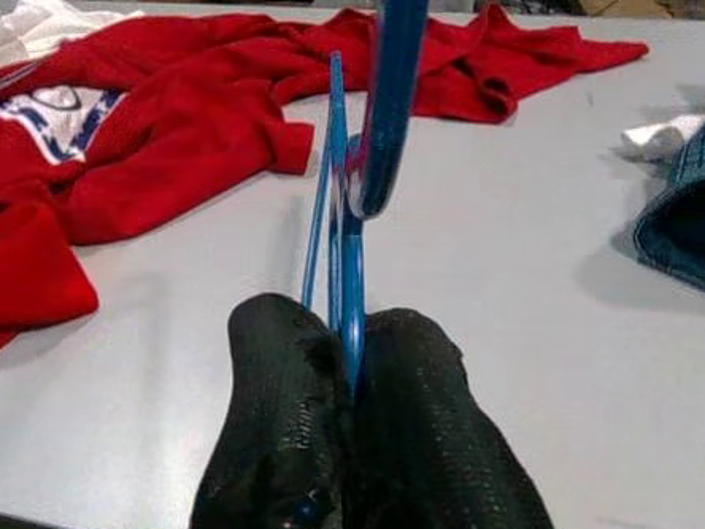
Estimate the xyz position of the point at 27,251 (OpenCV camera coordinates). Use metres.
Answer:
(-0.133, -0.005, 0.252)

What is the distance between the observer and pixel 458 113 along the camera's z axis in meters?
0.476

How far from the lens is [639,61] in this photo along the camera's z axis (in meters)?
0.599

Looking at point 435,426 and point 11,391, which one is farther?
point 11,391

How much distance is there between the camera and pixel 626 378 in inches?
10.22

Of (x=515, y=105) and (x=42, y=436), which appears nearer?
(x=42, y=436)

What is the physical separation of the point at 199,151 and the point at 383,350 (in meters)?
0.344

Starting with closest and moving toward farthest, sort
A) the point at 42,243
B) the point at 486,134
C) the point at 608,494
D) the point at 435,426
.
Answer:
the point at 435,426 < the point at 608,494 < the point at 42,243 < the point at 486,134

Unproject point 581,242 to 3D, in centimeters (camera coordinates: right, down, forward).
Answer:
(11.8, -1.1, 34.3)

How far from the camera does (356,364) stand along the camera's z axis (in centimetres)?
8.1

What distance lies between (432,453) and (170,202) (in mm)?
314

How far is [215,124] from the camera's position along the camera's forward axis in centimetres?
41.7

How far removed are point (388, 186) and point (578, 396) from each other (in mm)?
207

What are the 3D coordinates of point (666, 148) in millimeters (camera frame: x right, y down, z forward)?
(193, -72, 414)

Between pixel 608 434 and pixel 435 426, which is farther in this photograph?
pixel 608 434

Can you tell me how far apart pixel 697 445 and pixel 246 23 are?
1.548 ft

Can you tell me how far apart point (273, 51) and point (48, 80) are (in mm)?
180

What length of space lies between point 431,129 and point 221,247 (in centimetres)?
20.2

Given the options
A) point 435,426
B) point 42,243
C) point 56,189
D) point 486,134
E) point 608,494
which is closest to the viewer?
point 435,426

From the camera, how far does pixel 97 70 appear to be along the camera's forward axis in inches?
16.89

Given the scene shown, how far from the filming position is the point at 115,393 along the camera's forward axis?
238 mm

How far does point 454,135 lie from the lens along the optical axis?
454 millimetres

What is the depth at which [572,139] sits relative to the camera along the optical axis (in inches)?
17.87
